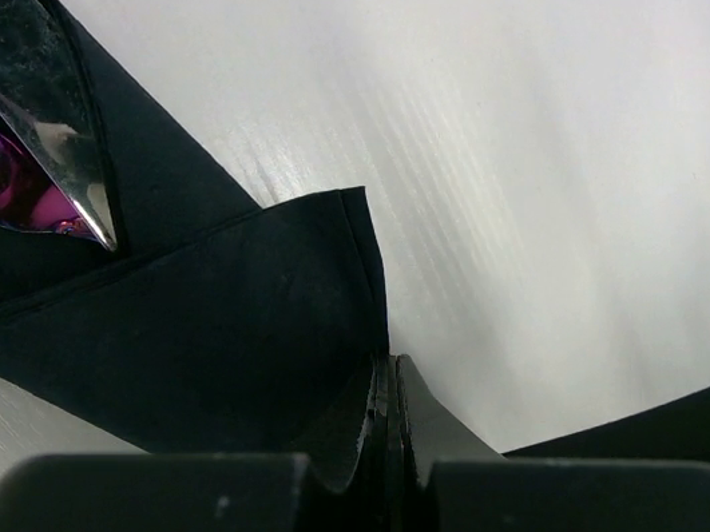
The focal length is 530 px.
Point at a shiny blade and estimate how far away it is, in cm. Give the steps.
Location: (23, 66)
Edges: (16, 135), (81, 84)
Size in pixels = sqrt((81 - 16)^2 + (135 - 84)^2) = 83 px
Real size ≈ 2.0 cm
Distance from the camera = focal length * real size / size in pixels = 530 * 2.0 / 83 = 12.8 cm
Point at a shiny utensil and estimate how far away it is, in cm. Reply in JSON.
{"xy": [35, 175], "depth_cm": 12.7}
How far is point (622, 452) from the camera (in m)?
0.14
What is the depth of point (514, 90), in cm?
21.0
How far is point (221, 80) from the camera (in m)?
0.15
